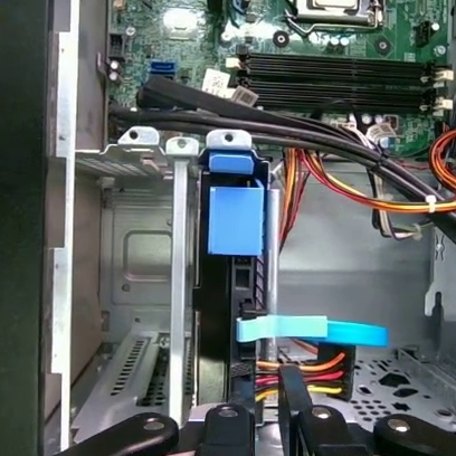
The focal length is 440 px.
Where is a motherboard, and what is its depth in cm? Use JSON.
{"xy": [319, 22], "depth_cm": 31.7}
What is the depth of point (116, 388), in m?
0.220
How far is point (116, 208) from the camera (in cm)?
31.8
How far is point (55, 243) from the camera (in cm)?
15.5
